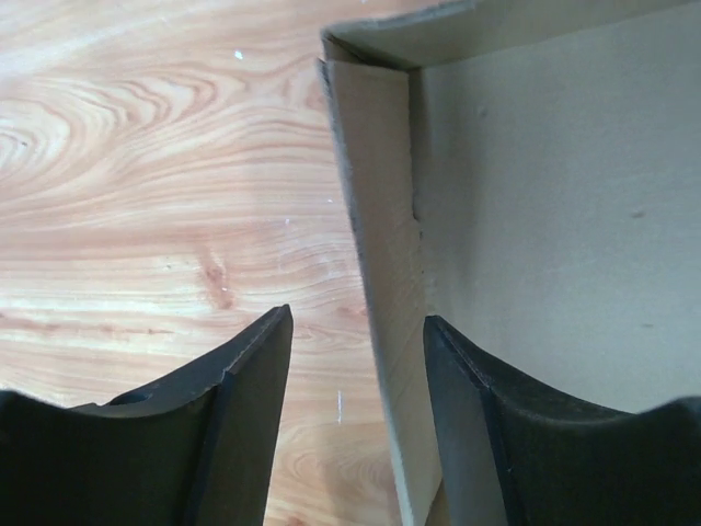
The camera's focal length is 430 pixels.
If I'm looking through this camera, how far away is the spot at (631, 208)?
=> The camera is separated from the spot at (631, 208) by 15.9 centimetres.
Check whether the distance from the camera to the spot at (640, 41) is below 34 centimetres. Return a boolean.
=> True
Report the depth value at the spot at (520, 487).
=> The distance from the camera to the spot at (520, 487) comes out to 6.2 centimetres.
